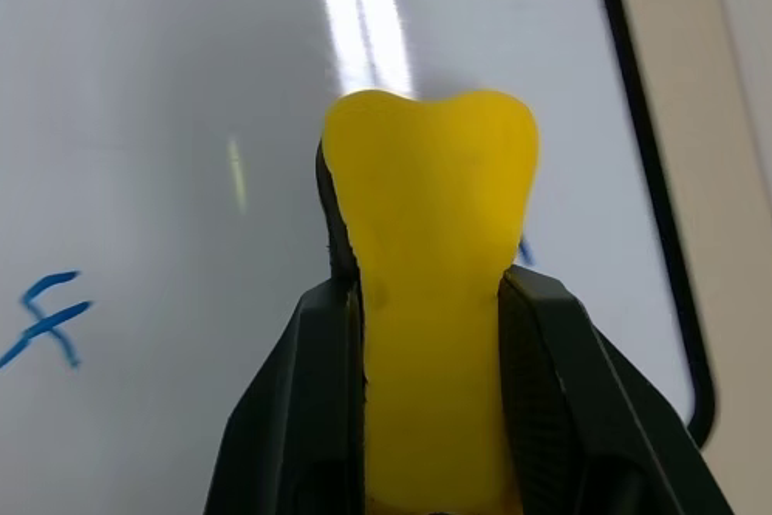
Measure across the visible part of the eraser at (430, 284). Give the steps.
True size: about 6.1 cm
Edges: (430, 101), (430, 514)
Size in pixels = 514 - 101 = 413 px
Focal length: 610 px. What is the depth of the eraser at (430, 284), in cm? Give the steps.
Distance = focal length * true size / size in pixels = 610 * 6.1 / 413 = 9.0 cm
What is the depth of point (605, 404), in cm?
6.5
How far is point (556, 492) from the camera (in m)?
0.068
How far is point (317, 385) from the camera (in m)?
0.068
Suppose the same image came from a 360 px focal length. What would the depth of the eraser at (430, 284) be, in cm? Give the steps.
Distance = focal length * true size / size in pixels = 360 * 6.1 / 413 = 5.3 cm
